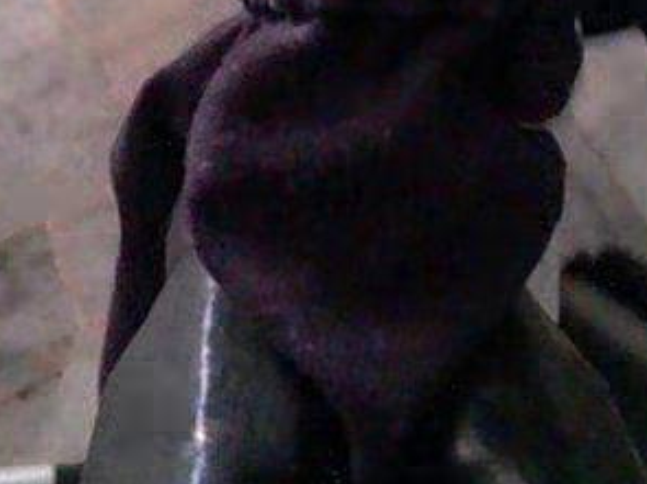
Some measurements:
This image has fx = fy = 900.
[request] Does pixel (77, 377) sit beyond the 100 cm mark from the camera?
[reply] no
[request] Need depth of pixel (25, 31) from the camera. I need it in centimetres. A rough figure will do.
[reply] ~67 cm
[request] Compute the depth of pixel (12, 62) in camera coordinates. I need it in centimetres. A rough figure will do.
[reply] ~67 cm
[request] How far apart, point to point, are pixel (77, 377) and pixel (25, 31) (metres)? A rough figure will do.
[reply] ~0.27 m
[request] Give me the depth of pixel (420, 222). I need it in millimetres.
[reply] ~63 mm
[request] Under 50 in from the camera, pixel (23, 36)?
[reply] yes
